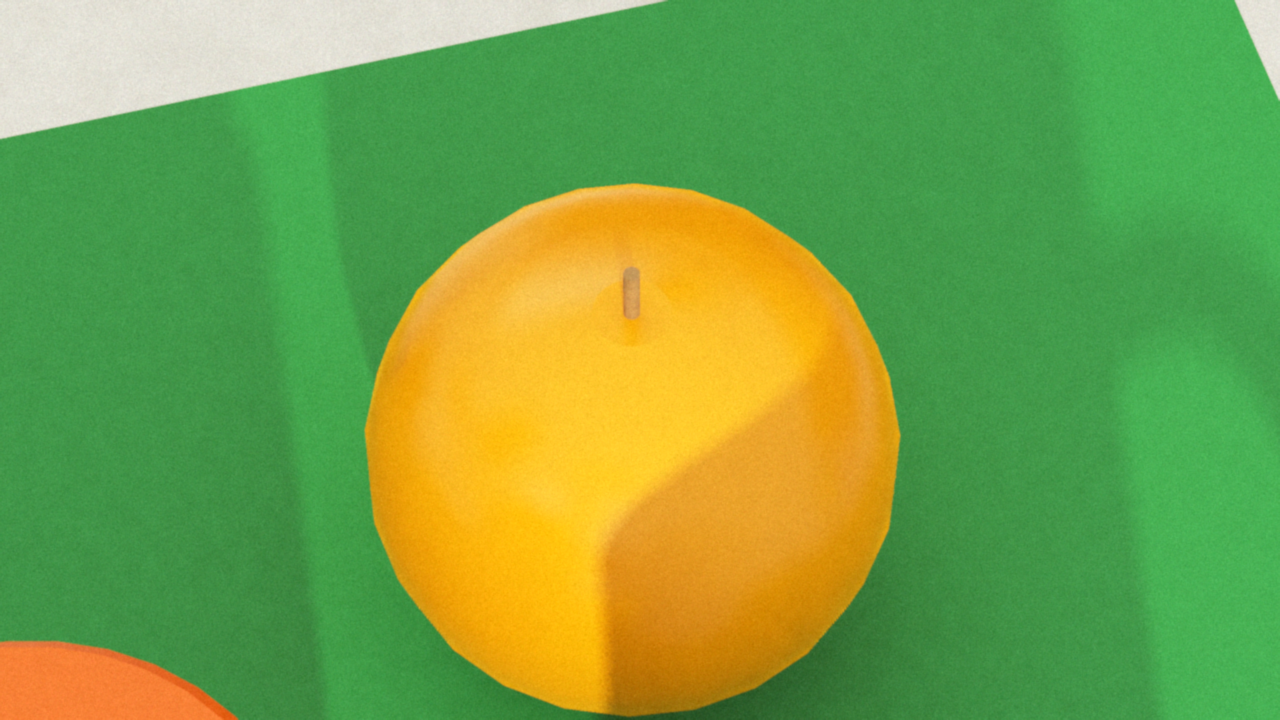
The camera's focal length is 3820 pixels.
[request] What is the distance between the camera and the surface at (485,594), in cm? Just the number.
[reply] 57.0
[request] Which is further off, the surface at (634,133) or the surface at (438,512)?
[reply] surface at (634,133)
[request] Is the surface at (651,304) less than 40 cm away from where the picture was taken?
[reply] No.
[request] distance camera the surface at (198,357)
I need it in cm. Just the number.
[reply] 65.4
